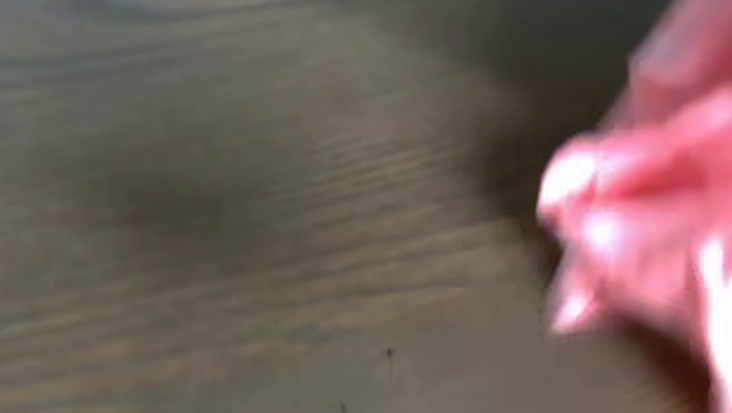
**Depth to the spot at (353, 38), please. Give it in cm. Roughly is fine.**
48 centimeters

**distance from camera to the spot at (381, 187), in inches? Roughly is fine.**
17 inches

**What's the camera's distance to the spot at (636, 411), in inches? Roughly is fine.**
16 inches

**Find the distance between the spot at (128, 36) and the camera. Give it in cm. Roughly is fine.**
46 centimeters

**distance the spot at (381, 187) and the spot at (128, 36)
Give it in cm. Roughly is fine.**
18 centimeters

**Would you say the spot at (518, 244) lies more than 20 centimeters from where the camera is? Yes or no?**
yes

